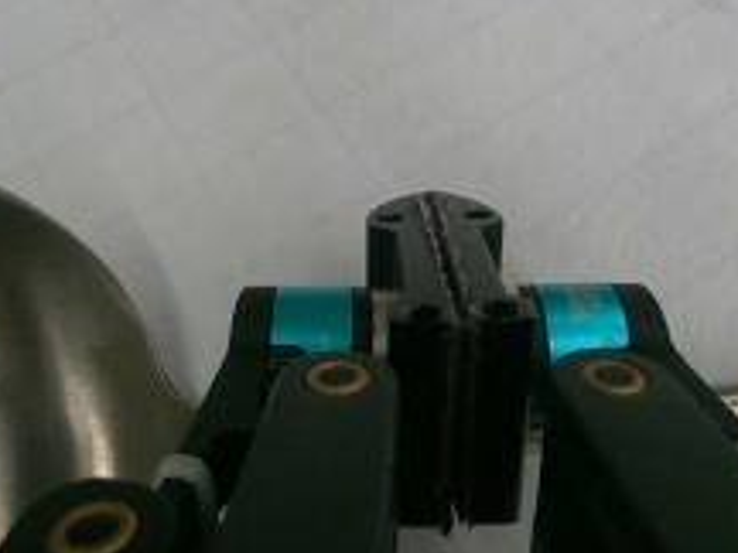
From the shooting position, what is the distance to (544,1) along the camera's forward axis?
13.5 cm

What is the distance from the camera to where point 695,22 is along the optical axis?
0.430 ft

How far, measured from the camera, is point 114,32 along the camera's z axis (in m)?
0.14

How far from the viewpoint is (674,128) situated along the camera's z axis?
0.404 ft

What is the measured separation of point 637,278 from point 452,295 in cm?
4.7

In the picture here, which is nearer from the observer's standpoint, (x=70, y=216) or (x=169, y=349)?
(x=169, y=349)

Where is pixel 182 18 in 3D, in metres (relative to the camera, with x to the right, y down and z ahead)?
(-0.036, -0.050, 0.139)

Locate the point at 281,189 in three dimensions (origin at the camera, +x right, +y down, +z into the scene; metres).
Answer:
(-0.015, -0.015, 0.124)

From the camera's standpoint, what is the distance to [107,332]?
0.316 ft

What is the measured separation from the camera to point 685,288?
0.369 ft

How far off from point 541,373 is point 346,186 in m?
0.06

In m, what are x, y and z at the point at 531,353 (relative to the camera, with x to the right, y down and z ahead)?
(0.016, 0.008, 0.075)

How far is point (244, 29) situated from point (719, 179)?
87 millimetres

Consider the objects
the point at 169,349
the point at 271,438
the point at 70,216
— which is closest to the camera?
the point at 271,438

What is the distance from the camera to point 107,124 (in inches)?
5.17

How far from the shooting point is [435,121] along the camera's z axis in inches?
4.99

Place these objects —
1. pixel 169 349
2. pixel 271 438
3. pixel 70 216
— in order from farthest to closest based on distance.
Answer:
pixel 70 216 > pixel 169 349 > pixel 271 438

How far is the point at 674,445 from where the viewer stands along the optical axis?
0.06 metres

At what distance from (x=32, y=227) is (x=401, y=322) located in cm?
5.7

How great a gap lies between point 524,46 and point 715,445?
0.09m

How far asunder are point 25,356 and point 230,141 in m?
0.05

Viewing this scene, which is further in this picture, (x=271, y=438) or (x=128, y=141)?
(x=128, y=141)

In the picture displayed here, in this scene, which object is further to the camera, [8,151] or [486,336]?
[8,151]
